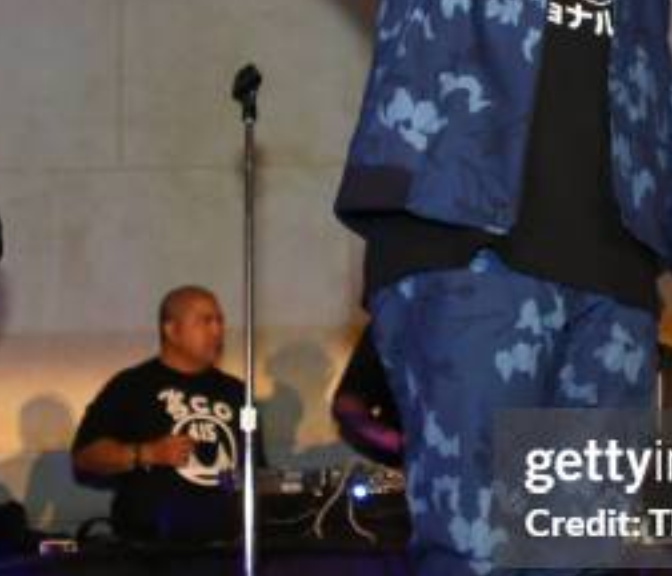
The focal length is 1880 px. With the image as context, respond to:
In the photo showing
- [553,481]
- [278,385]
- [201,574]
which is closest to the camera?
[553,481]

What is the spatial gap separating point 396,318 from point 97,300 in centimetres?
373

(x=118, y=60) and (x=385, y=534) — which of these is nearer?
(x=385, y=534)

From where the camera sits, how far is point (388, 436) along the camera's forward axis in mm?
5203

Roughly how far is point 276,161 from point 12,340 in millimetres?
1066

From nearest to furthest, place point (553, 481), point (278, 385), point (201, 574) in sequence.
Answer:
point (553, 481), point (201, 574), point (278, 385)

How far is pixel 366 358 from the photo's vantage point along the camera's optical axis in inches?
207

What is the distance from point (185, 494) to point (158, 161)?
1.72 m

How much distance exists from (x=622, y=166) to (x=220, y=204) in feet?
12.2

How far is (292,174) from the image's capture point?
635 centimetres

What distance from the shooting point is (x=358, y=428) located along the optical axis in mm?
5207

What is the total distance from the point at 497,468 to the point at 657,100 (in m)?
0.67

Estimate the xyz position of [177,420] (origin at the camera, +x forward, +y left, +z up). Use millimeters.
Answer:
(5342, 450, -374)

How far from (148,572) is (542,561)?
2.19 m

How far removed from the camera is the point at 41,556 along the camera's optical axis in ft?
15.3

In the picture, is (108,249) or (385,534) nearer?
(385,534)

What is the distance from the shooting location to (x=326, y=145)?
6360mm

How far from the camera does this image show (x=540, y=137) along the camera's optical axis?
2.67 metres

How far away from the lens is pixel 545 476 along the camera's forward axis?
257 centimetres

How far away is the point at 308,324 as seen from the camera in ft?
20.5

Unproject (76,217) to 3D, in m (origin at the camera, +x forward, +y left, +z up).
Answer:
(6.33, 0.87, 0.24)

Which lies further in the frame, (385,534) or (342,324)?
(342,324)

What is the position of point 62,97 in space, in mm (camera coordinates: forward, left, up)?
(6401, 931, 650)
